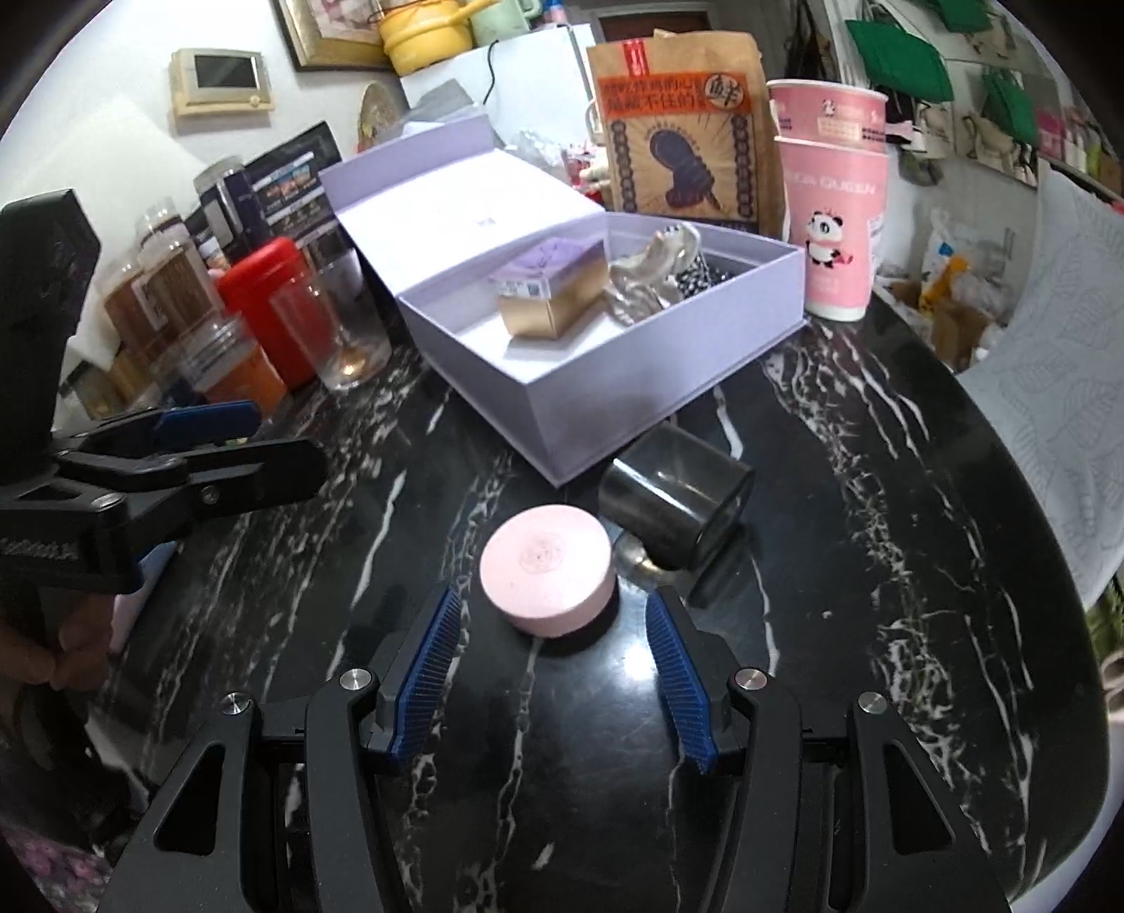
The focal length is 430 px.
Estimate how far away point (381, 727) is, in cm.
6.8
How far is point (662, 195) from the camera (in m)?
0.33
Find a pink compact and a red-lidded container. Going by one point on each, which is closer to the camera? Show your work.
Pink compact: pixel (548, 575), depth ≈ 15.0 cm
Red-lidded container: pixel (255, 277), depth ≈ 30.8 cm
Compare the depths: 15.0 < 30.8
Answer: pink compact
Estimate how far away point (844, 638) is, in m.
0.12
